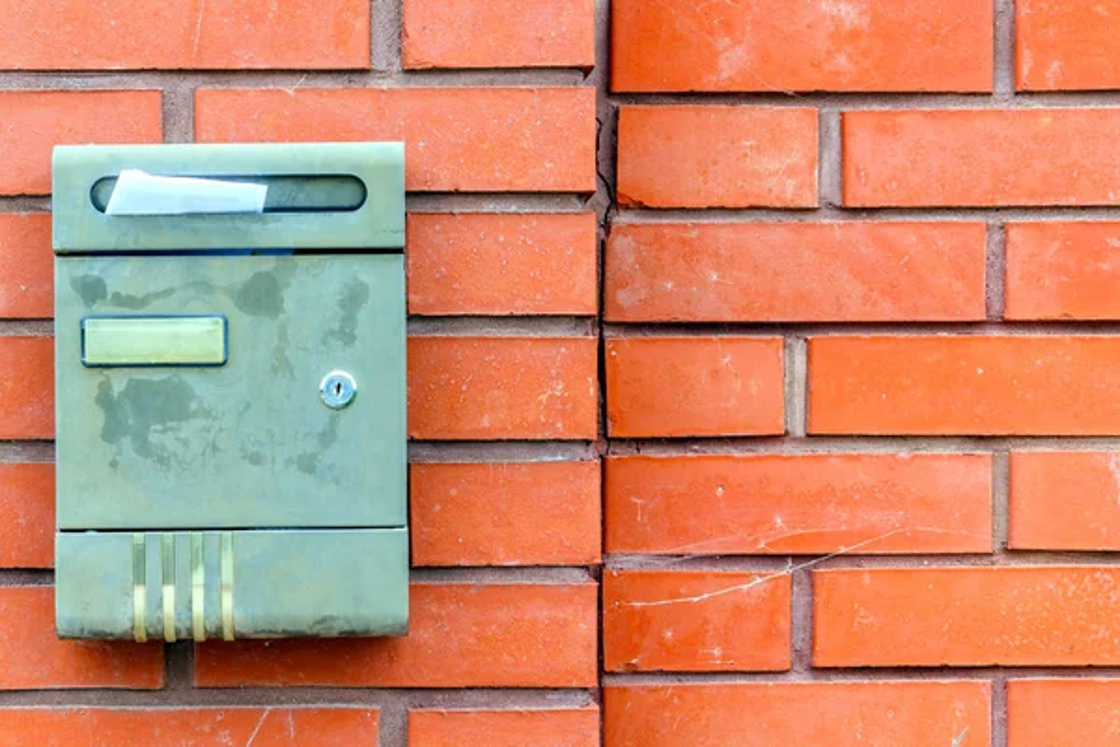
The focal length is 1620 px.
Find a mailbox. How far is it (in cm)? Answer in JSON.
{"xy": [230, 398], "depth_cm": 98.2}
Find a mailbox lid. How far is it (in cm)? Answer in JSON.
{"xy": [239, 400], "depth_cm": 98.3}
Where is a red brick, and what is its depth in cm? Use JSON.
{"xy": [430, 131], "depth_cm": 104.2}
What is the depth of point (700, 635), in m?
1.169
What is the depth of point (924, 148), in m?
1.171
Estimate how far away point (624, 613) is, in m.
1.171
